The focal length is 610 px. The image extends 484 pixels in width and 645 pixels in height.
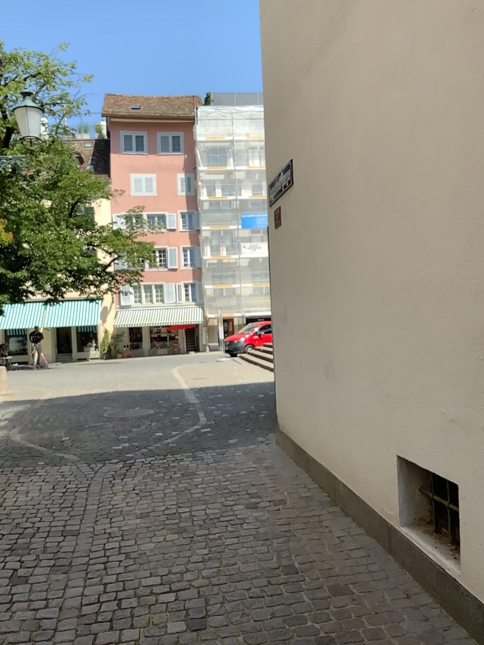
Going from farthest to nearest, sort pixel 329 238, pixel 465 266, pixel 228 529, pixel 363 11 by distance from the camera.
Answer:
pixel 329 238 > pixel 228 529 > pixel 363 11 > pixel 465 266

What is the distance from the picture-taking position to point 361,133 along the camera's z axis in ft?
11.4

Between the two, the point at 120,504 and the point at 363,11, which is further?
the point at 120,504

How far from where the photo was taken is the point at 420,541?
2.91 m

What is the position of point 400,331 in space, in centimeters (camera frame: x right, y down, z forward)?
(80, 5, 309)

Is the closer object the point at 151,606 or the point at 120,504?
the point at 151,606

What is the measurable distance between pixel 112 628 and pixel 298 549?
45.4 inches

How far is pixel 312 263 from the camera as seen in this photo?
4.61 meters

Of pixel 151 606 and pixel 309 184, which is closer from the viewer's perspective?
pixel 151 606

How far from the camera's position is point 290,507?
4.13 m

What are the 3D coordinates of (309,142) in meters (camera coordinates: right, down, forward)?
(0.50, -1.34, 4.53)

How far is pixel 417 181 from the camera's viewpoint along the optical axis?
2.80 metres

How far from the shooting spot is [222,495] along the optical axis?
14.6 ft

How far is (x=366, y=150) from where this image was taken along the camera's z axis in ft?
11.1

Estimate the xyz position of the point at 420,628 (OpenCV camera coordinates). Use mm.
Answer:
(745, 1279, 2531)

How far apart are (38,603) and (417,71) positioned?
3096 millimetres

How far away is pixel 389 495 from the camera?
3269 mm

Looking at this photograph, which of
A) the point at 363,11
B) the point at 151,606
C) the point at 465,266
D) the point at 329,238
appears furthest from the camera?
the point at 329,238

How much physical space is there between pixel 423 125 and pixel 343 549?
2.25 meters

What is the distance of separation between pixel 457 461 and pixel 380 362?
92 cm

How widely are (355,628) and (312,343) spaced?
2.44 metres

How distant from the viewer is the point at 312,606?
278 centimetres

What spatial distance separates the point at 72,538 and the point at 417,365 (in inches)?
94.4
